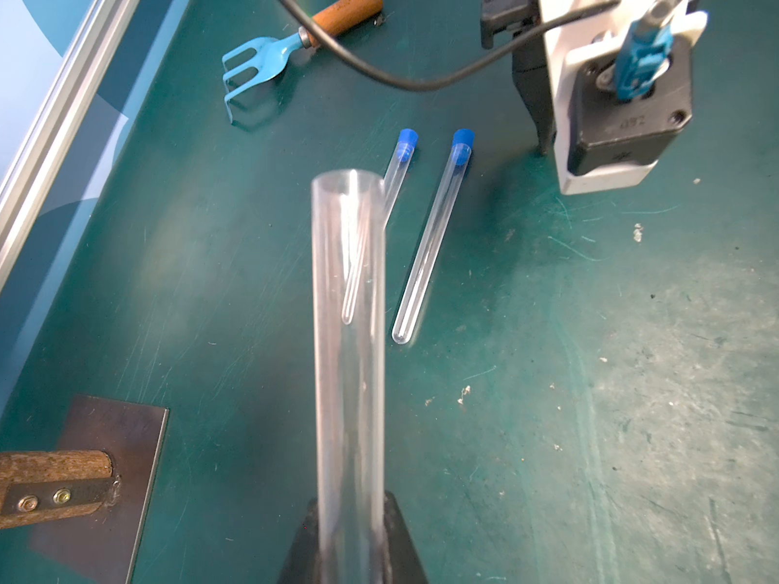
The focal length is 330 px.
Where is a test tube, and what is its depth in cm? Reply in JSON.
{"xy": [407, 317], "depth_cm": 23.4}
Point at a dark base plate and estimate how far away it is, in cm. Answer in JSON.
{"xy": [95, 542], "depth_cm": 28.4}
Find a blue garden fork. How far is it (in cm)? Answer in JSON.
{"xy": [339, 23], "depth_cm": 32.7}
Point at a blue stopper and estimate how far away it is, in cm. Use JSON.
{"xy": [465, 135], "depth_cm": 24.5}
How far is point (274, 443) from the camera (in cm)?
25.0
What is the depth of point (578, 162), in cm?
13.1
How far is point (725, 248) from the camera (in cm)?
18.3
